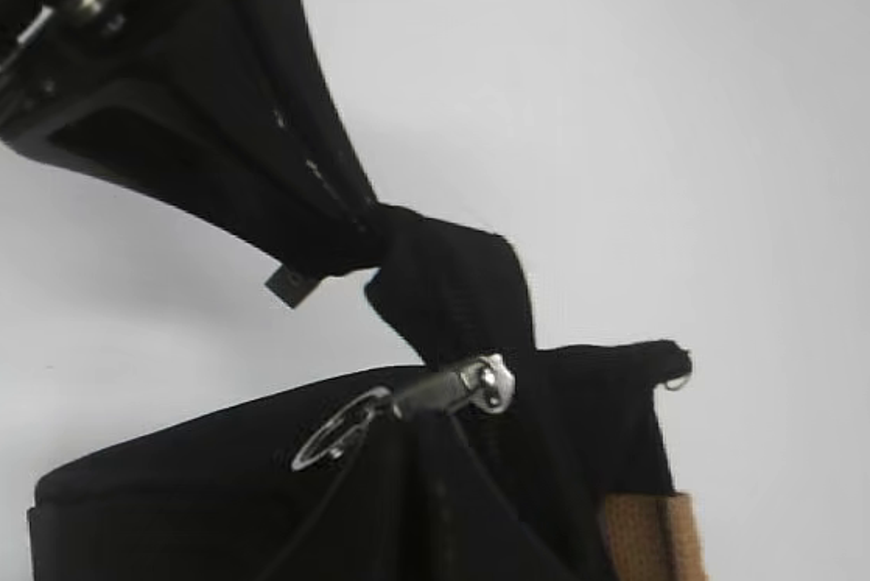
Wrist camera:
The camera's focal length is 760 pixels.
Say whether the bag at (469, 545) is less than 0.9 inches from the pincer tips.
no

